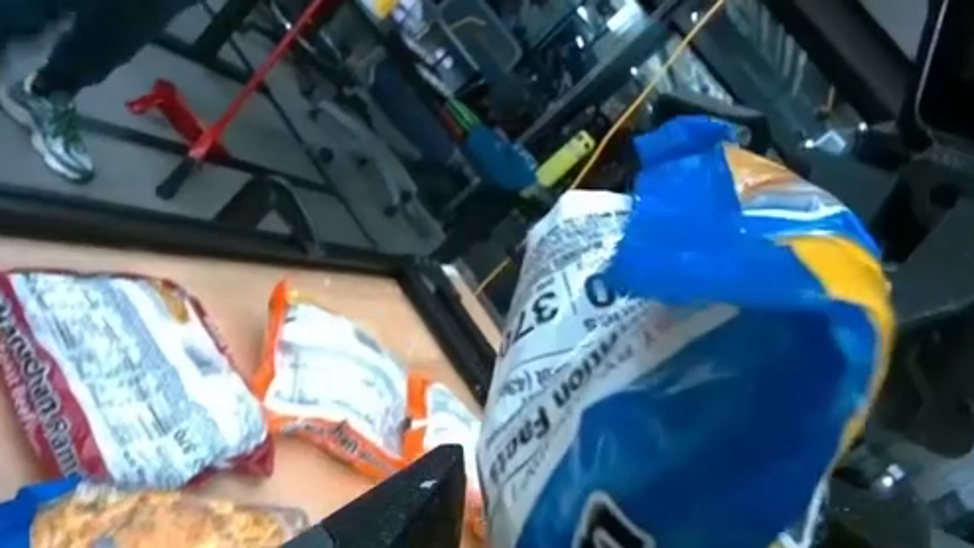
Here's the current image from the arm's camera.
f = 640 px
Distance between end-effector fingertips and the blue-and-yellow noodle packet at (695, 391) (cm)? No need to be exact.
Estimated at 5 cm.
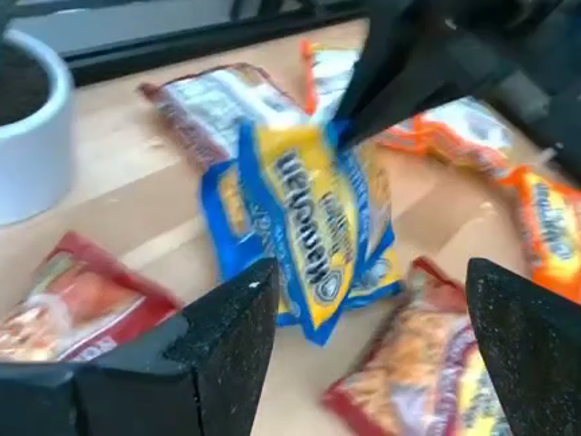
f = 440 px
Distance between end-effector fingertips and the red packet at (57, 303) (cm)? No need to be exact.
Estimated at 18 cm.
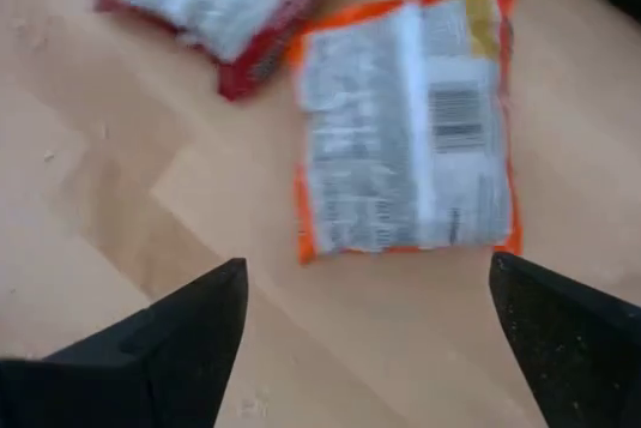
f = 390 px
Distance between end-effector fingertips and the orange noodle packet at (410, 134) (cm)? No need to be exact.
Estimated at 9 cm.
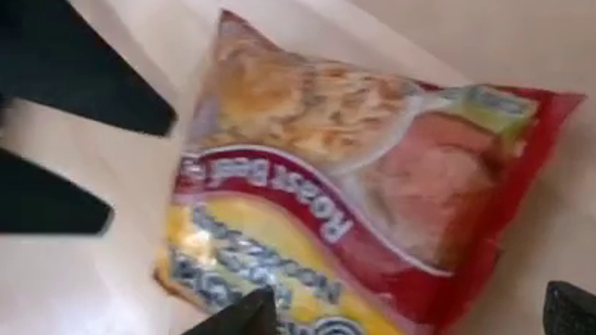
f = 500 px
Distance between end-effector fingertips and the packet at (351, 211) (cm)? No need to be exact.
Estimated at 5 cm.
